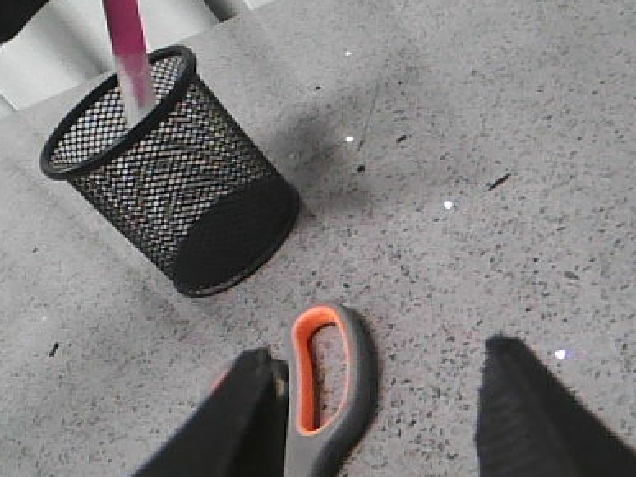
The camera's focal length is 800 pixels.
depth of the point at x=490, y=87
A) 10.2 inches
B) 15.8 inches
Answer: B
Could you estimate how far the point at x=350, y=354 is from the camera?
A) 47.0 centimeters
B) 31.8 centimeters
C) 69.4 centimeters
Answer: B
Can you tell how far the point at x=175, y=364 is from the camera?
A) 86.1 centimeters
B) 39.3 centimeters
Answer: B
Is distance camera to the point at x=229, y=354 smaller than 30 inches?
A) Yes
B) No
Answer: A
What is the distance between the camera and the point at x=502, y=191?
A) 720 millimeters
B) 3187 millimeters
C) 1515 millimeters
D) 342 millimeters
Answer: D
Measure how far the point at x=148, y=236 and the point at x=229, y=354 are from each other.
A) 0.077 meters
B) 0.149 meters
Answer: A
